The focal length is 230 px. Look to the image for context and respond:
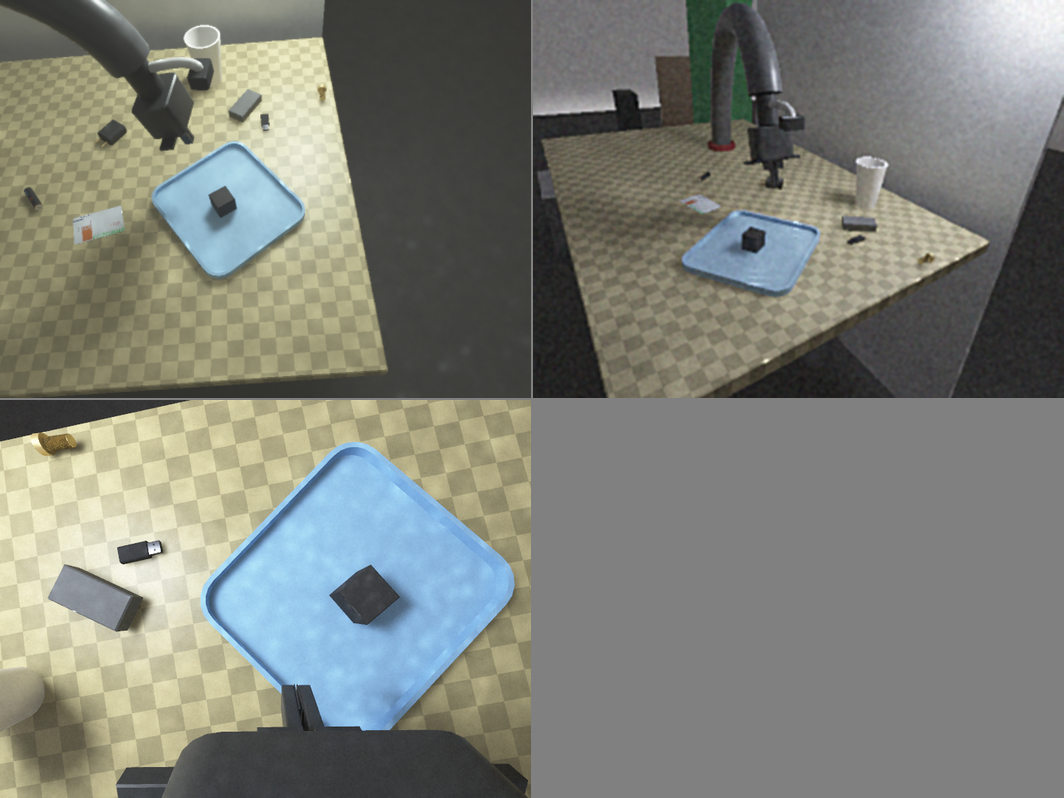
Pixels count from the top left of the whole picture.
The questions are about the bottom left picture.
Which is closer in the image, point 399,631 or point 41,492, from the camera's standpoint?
point 399,631

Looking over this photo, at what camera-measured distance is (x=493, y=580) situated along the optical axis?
21.1 centimetres

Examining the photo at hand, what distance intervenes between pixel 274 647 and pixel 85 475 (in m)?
0.257

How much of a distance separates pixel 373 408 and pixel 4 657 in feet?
1.427

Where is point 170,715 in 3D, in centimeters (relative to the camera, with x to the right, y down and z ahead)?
(-8.9, 10.9, 21.8)

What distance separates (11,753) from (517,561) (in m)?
0.507

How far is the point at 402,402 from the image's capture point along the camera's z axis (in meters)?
0.228

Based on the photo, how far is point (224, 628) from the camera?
21.2 centimetres

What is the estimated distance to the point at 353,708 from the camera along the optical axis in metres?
0.209

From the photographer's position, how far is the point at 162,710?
0.717ft

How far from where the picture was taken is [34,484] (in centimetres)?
23.8

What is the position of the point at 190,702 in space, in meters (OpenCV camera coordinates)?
(-0.070, 0.097, 0.218)

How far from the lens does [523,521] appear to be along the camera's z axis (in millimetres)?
217

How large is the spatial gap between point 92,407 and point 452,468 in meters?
1.451

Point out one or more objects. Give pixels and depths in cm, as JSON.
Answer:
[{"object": "plug", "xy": [139, 551], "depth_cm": 22.1}, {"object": "tray", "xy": [324, 552], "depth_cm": 21.9}, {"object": "block", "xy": [95, 599], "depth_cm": 20.8}, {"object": "bolt", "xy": [51, 443], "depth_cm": 22.6}, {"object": "cube", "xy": [364, 595], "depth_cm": 18.2}]

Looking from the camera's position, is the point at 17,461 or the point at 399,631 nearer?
the point at 399,631

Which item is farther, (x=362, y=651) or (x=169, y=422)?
(x=169, y=422)

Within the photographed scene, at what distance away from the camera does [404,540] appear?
0.217m
